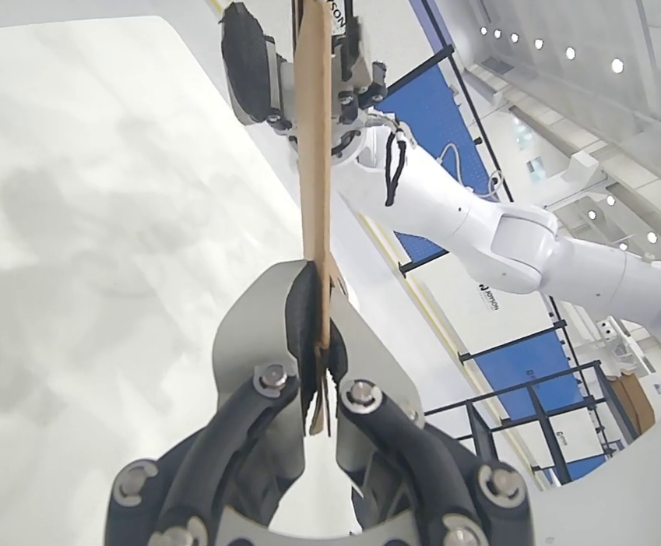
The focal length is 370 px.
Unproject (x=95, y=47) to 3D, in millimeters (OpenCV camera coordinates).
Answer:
(-249, -240, 389)

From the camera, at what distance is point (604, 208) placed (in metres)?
5.199

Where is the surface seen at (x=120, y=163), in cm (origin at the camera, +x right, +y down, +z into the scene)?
(-20.2, -10.6, 35.6)

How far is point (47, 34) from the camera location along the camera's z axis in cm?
33.6

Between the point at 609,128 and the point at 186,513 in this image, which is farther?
the point at 609,128

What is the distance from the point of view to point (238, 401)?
0.264ft

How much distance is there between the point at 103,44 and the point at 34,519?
1.485 feet

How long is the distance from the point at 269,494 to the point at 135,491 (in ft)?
0.101

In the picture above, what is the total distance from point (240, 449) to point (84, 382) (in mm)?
228

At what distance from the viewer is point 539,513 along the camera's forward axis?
1.460 ft

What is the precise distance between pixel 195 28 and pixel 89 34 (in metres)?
2.131

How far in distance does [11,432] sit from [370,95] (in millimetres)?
297

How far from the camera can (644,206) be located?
464.0 centimetres

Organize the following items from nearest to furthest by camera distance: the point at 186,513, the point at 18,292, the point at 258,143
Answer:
the point at 186,513 → the point at 18,292 → the point at 258,143

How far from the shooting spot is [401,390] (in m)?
0.090

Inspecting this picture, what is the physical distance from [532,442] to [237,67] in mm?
4697

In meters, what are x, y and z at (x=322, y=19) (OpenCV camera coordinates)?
(-0.002, -0.068, 0.102)

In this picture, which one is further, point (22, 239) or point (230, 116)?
point (230, 116)

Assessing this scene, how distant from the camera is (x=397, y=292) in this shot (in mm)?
3279

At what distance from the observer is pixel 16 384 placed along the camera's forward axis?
205 millimetres

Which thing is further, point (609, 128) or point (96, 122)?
point (609, 128)

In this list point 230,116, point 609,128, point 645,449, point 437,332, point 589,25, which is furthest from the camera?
point 609,128

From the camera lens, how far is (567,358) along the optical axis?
11.729 ft
